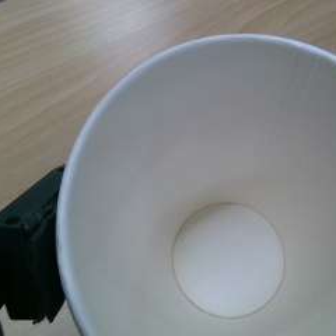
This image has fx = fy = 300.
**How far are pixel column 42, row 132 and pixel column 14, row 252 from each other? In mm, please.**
152 millimetres.

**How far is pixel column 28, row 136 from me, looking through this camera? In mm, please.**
204 millimetres.

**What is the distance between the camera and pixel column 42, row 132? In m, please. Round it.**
0.20 metres.

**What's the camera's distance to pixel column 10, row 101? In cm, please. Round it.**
22 centimetres.

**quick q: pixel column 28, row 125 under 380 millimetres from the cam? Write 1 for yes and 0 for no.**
1

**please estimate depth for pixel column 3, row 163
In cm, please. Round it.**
20 centimetres.

